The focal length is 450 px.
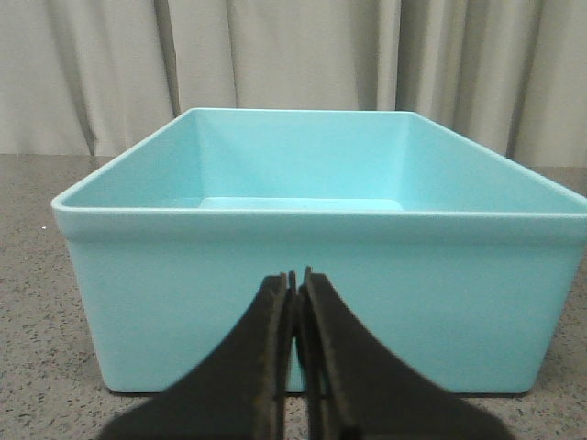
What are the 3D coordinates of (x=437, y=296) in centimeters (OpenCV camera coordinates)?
(6.5, 4.4, 20.3)

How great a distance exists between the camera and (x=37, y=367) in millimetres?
244

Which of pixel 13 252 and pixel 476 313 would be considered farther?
pixel 13 252

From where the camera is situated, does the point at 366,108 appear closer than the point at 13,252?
No

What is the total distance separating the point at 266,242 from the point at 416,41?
56.2 centimetres

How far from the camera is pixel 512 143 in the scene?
70.7cm

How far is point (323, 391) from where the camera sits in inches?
3.16

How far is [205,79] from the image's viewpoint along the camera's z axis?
63.2 centimetres

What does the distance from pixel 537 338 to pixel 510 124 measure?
1.769 ft

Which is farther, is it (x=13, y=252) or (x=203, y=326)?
(x=13, y=252)

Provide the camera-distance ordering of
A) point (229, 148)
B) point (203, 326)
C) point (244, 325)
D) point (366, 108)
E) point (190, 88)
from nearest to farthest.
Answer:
point (244, 325) < point (203, 326) < point (229, 148) < point (190, 88) < point (366, 108)

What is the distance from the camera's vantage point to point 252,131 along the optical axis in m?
0.48

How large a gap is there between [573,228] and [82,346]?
0.26 metres

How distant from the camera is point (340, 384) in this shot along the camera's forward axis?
0.223 ft

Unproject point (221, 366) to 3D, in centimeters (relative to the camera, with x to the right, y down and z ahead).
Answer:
(-1.2, 2.7, 7.4)

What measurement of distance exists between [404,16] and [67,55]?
1.580 ft

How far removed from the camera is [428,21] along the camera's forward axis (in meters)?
0.64

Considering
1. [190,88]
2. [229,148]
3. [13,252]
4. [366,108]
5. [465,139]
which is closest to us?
[465,139]

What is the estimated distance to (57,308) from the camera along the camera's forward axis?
0.30 m

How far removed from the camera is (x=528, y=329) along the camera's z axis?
0.694ft

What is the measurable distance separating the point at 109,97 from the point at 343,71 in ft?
1.12

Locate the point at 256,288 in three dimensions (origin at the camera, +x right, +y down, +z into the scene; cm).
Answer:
(-1.7, 3.9, 20.0)

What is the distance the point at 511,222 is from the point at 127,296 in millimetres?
167
